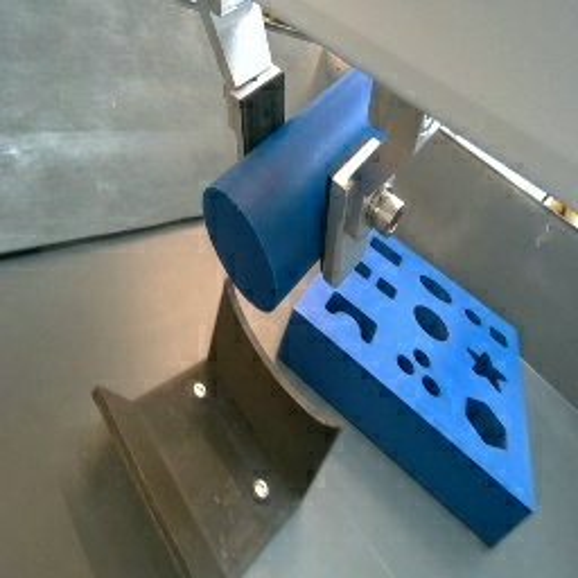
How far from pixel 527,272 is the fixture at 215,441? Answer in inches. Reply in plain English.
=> Roughly 19.2 inches.
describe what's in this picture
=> A gripper holds a blue cylinder-like part above a dark curved cradle, next to a blue block with shaped holes, in a grey enclosure.
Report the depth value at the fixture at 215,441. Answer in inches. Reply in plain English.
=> Close to 10.4 inches.
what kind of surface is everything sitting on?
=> It's a smooth, plain grey surface with grey panels around it.
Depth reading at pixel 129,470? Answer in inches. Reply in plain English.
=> About 8.0 inches.
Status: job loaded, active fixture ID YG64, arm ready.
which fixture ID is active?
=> The active fixture ID is YG64.
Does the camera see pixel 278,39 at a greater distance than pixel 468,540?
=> Yes
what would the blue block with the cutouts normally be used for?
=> It looks like it's for fitting matching shaped pieces into its holes.
